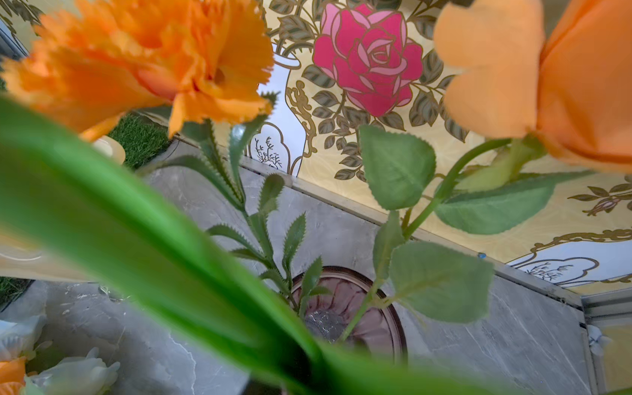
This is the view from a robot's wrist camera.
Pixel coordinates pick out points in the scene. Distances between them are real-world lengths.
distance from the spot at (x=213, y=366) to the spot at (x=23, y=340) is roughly 19.8 cm
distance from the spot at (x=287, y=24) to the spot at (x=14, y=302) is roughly 45.9 cm
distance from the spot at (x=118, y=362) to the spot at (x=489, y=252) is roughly 58.9 cm
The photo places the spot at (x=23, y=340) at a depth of 26.2 cm.
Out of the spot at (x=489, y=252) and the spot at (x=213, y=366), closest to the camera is the spot at (x=213, y=366).
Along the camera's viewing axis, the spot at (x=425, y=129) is 33.2 cm out.
